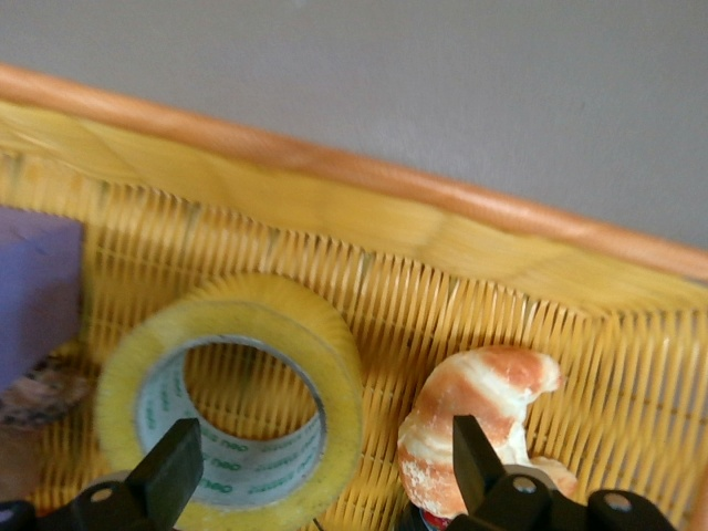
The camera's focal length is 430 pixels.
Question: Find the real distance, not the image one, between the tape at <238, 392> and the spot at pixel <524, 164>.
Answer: 7.3in

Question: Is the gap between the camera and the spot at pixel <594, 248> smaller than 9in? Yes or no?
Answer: yes

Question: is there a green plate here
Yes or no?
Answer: no

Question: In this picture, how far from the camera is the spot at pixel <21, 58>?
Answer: 7.7in

